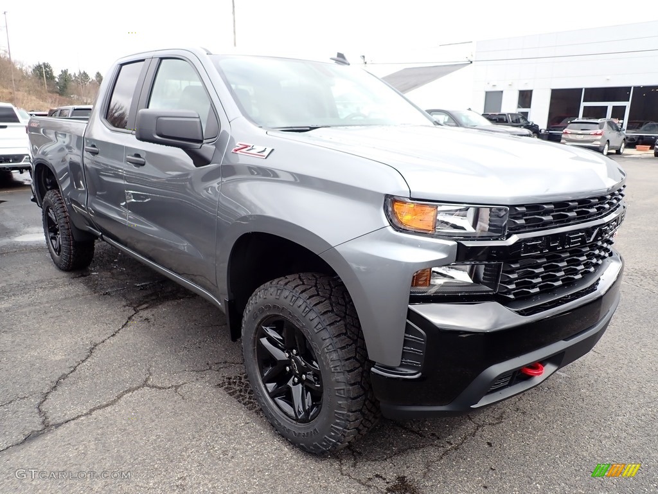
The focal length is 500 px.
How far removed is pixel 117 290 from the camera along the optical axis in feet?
14.4

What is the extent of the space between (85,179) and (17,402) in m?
1.85

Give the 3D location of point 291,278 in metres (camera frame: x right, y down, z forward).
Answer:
(-0.16, 0.14, 2.19)

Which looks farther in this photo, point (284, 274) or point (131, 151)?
point (131, 151)

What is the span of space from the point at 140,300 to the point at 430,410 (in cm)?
296

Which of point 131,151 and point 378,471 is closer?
point 378,471

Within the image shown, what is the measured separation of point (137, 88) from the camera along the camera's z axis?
3.39 meters

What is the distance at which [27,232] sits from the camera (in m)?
6.46

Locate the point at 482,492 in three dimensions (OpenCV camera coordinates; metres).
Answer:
(0.63, 1.01, 2.05)

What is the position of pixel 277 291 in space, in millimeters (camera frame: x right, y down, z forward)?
(-223, 195, 2186)

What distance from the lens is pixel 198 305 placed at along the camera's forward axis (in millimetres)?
4055

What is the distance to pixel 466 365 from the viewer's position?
1.79m

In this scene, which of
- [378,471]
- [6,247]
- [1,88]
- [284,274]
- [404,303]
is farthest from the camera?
[1,88]

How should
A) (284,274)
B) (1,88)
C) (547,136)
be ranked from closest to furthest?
(284,274) < (547,136) < (1,88)

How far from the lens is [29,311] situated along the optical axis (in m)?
3.86

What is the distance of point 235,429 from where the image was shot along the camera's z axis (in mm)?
2443

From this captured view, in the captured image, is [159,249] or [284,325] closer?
[284,325]

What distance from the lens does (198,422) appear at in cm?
249

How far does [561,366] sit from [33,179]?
504cm

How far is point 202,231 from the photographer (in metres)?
2.62

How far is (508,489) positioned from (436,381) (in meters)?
0.66

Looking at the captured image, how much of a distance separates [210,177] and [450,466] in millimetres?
1767

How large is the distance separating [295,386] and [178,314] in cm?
181
